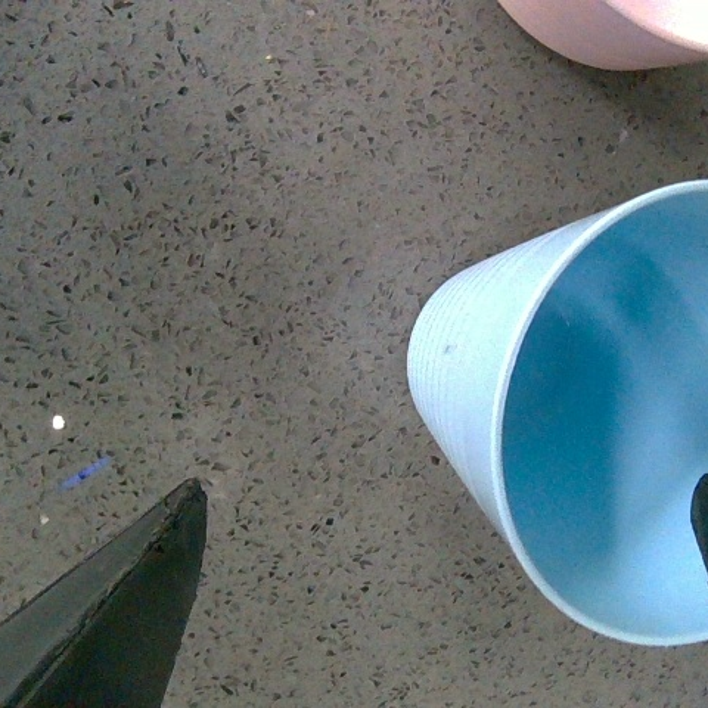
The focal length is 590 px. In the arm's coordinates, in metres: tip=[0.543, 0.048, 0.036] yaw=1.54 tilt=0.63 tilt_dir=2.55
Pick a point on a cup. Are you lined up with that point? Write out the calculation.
Cup: at (633, 398)
Where the gripper would land, going straight down: (444, 492)
Offset right in the image ≈ 0.070 m
Offset up in the image ≈ 0.014 m
Image right, in the arm's axes = (cos(yaw), sin(yaw)) = (cos(1.54), sin(1.54)) = (0.031, 1.000)
Image up, in the arm's axes = (-sin(yaw), cos(yaw)) = (-1.000, 0.031)
Move = offset right × image right + offset up × image up = 0.070 × (0.031, 1.000) + 0.014 × (-1.000, 0.031) = (-0.012, 0.070) m
New position = tip + move = (0.543, 0.048) + (-0.012, 0.070) = (0.531, 0.118) m
Length of the move = √((-0.012)² + 0.070²) = 0.071 m
Lined up (within 0.02 m)? 0.071 ≥ 0.02, so no
